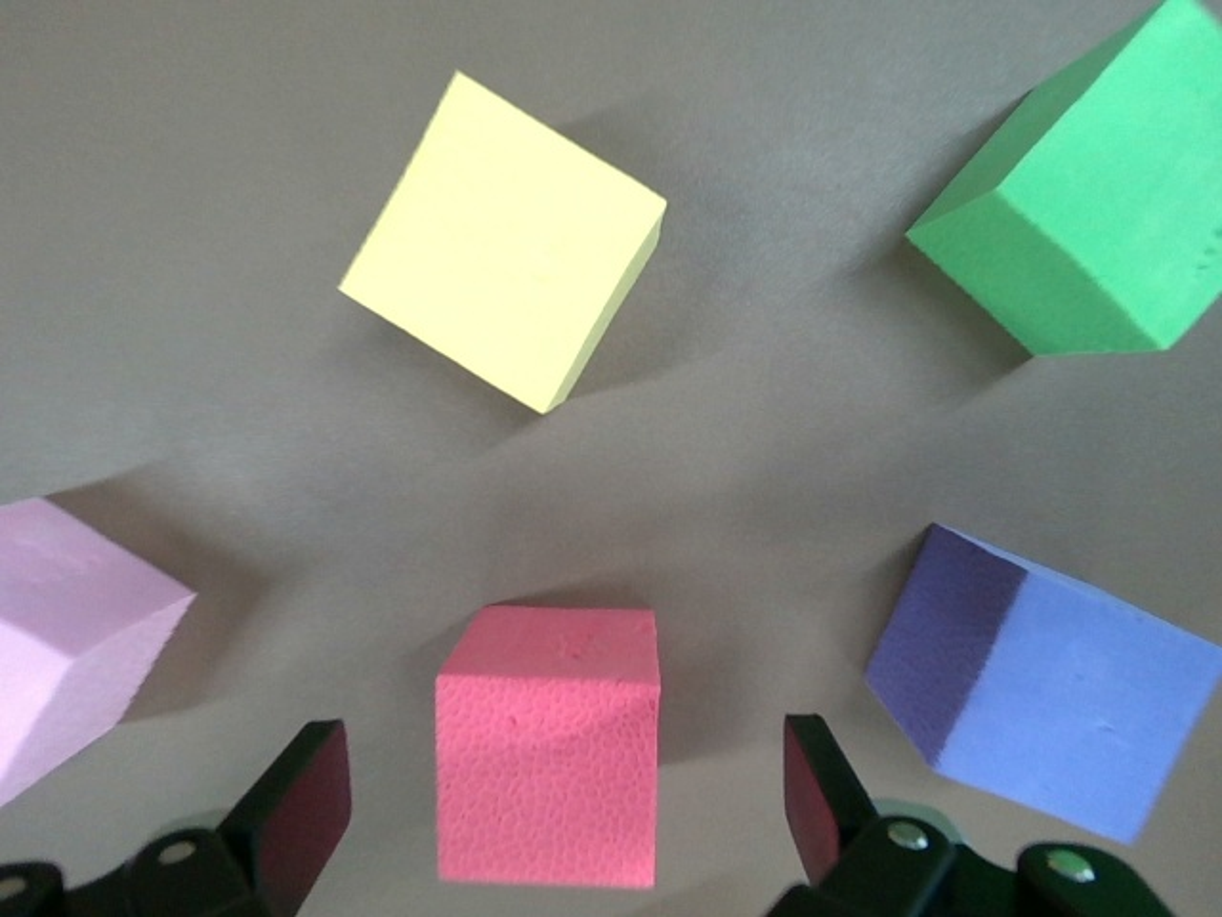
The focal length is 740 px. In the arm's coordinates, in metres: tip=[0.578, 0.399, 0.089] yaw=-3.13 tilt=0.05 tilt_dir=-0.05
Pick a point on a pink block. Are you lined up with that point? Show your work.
Pink block: at (548, 692)
Where the gripper would land: (581, 661)
Offset right in the image ~ -0.008 m
Offset up in the image ~ -0.005 m
Image right, in the arm's axes = (cos(yaw), sin(yaw)) = (cos(-3.13), sin(-3.13)) = (-1.000, -0.012)
Image up, in the arm's axes = (-sin(yaw), cos(yaw)) = (0.012, -1.000)
Move = offset right * image right + offset up * image up = -0.008 * (-1.000, -0.012) + (-0.005) * (0.012, -1.000) = (0.008, 0.005) m
New position = tip + move = (0.578, 0.399) + (0.008, 0.005) = (0.586, 0.404) m
Distance to move = sqrt(0.008**2 + 0.005**2) = 0.009 m
Lined up (within 0.02 m)? 0.009 < 0.02, so yes
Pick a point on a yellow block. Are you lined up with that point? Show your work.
Yellow block: at (506, 247)
Where the gripper would land: (581, 661)
Offset right in the image ~ -0.016 m
Offset up in the image ~ 0.110 m
Image right, in the arm's axes = (cos(yaw), sin(yaw)) = (cos(-3.13), sin(-3.13)) = (-1.000, -0.012)
Image up, in the arm's axes = (-sin(yaw), cos(yaw)) = (0.012, -1.000)
Move = offset right * image right + offset up * image up = -0.016 * (-1.000, -0.012) + 0.110 * (0.012, -1.000) = (0.017, -0.110) m
New position = tip + move = (0.578, 0.399) + (0.017, -0.110) = (0.595, 0.289) m
Distance to move = sqrt(0.017**2 + (-0.110)**2) = 0.111 m
Lined up (within 0.02 m)? 0.111 >= 0.02, so no
